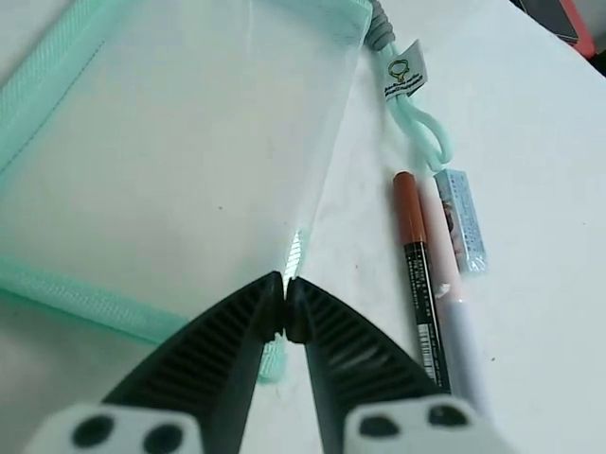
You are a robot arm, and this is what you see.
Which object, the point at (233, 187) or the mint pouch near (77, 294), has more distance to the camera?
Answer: The point at (233, 187).
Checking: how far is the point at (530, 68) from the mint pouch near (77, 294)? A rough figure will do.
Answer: 359mm.
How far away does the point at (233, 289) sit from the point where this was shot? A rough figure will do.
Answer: 189mm.
